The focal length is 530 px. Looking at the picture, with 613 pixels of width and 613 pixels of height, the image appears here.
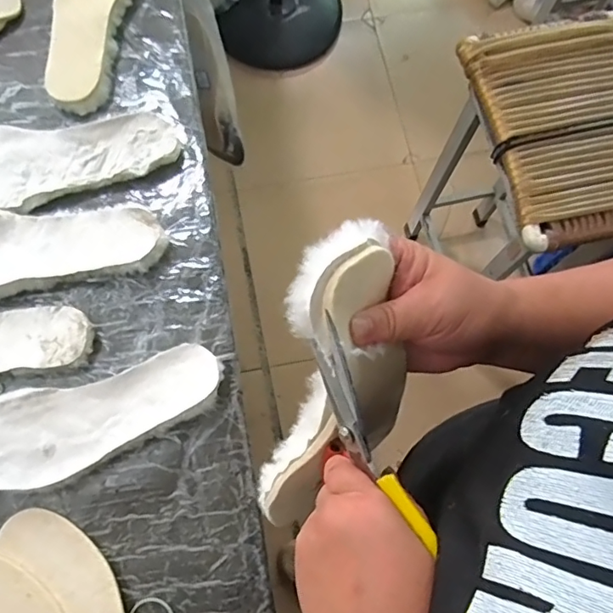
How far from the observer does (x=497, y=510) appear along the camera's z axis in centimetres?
24.1

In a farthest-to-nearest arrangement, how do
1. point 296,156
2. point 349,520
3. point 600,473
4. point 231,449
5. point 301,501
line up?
1. point 296,156
2. point 231,449
3. point 301,501
4. point 349,520
5. point 600,473

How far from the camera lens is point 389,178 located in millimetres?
1532

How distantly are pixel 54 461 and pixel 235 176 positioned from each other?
1.072 m

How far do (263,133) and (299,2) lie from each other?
50.1 cm

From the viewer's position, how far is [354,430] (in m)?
0.284

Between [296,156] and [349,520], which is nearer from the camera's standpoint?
[349,520]

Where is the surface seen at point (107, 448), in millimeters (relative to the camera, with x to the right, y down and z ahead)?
(-191, 137, 493)

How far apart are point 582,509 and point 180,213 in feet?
1.592

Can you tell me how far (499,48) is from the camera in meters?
0.905

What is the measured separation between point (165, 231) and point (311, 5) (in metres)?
1.369

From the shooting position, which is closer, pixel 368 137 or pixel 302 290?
pixel 302 290

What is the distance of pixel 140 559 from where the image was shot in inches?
18.85

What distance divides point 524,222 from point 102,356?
0.644 metres

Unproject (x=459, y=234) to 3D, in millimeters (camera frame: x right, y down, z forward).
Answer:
(429, -197, 1516)

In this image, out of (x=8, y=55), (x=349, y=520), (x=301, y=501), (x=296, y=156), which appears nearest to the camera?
(x=349, y=520)

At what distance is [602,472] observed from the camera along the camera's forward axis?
8.49 inches

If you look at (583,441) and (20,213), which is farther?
(20,213)

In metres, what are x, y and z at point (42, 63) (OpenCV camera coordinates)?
(-0.316, -0.287, 0.643)

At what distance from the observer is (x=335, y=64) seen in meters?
1.550

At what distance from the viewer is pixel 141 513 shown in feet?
1.612

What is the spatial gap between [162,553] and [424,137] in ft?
4.440

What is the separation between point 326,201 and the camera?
1513mm
